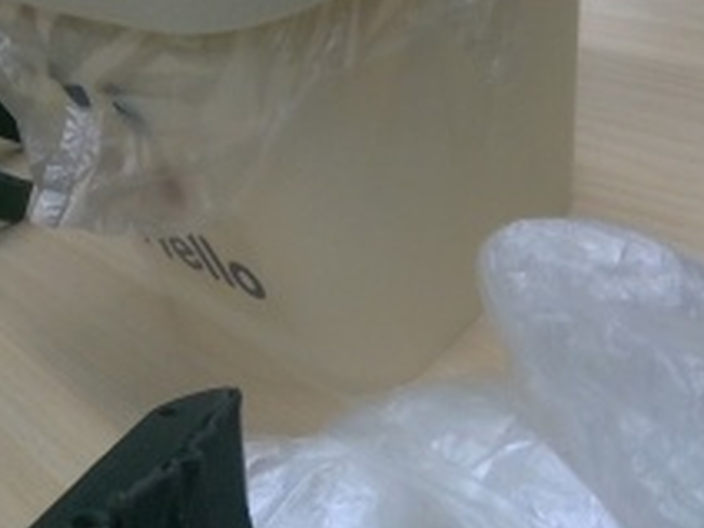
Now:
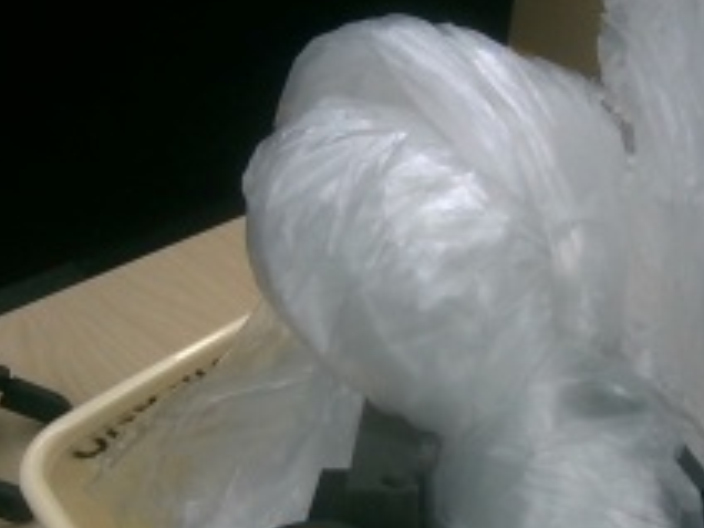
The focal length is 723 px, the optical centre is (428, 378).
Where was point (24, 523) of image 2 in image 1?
[16, 222]
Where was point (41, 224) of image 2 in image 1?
hidden
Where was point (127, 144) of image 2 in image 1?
hidden
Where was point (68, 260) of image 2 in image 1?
hidden
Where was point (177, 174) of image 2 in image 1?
hidden
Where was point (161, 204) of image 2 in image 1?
hidden
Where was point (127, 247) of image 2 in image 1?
hidden
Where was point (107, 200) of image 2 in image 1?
hidden
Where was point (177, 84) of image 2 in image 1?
out of view
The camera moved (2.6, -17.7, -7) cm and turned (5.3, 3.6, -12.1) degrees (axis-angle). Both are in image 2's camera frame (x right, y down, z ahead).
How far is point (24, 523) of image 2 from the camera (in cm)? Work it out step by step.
Same point in image 1: (16, 222)
Lens distortion: small
Corrected for the turn = (16, 222) rotated by (-5.3, -3.6, 12.1) degrees = (0, 198)
Disparity in y = 198 - 523 = -325 px
Pixels from centre = 198 - 378 = -180 px
Depth = (focal length * move down - pixels from centre * move ahead) / disparity = (723 * (-17.7) - (-180) * (-7)) / (-325) = (-12797.1 - 1260) / (-325) = -14057.1 / (-325) = 43.3 cm
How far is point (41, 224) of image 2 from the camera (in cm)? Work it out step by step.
Same point in image 1: hidden, so can't triangulate
Estimated depth: about 127.2 cm
